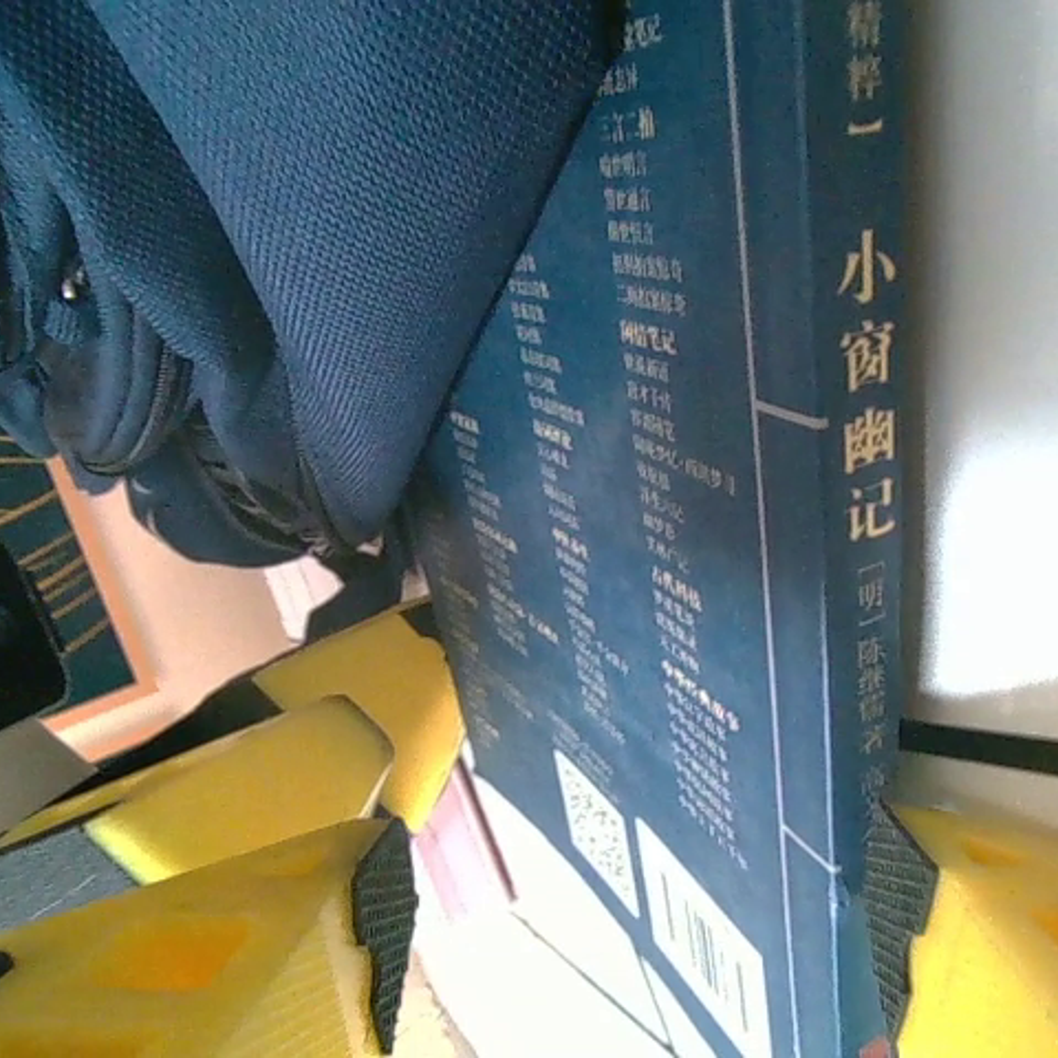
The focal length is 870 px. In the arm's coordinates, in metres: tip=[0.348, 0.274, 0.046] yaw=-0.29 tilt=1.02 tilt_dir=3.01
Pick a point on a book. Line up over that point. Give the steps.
Book: at (653, 508)
Where the gripper would land: (756, 793)
Gap right in the picture ~ -0.020 m
Gap up in the picture ~ 0.028 m
Picture right, in the arm's axes = (cos(yaw), sin(yaw)) = (cos(-0.29), sin(-0.29)) = (0.958, -0.286)
Picture up, in the arm's axes = (-sin(yaw), cos(yaw)) = (0.286, 0.958)
Move = gap right * picture right + gap up * picture up = -0.020 * (0.958, -0.286) + 0.028 * (0.286, 0.958) = (-0.011, 0.033) m
New position = tip + move = (0.348, 0.274) + (-0.011, 0.033) = (0.337, 0.307) m
Length of the move = sqrt((-0.011)**2 + 0.033**2) = 0.035 m
Lined up before moving (within 0.02 m)? 0.035 >= 0.02, so no
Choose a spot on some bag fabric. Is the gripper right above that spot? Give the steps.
Bag fabric: at (325, 164)
Where the gripper would land: (756, 793)
Gap right in the picture ~ -0.042 m
Gap up in the picture ~ 0.065 m
Picture right, in the arm's axes = (cos(yaw), sin(yaw)) = (cos(-0.29), sin(-0.29)) = (0.958, -0.286)
Picture up, in the arm's axes = (-sin(yaw), cos(yaw)) = (0.286, 0.958)
Move = gap right * picture right + gap up * picture up = -0.042 * (0.958, -0.286) + 0.065 * (0.286, 0.958) = (-0.022, 0.074) m
New position = tip + move = (0.348, 0.274) + (-0.022, 0.074) = (0.326, 0.348) m
Length of the move = sqrt((-0.022)**2 + 0.074**2) = 0.077 m
Lined up (within 0.02 m)? 0.077 >= 0.02, so no
